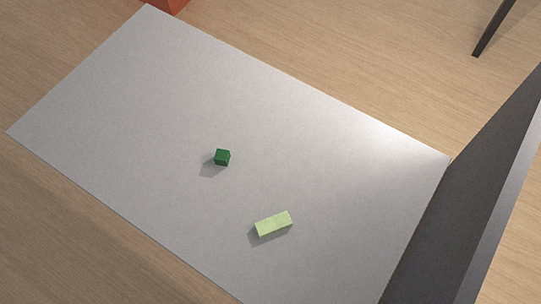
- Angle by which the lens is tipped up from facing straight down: 27°
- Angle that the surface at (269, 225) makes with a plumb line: 90°
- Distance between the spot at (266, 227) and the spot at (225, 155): 21.4 cm
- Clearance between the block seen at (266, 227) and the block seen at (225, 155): 17.4 cm
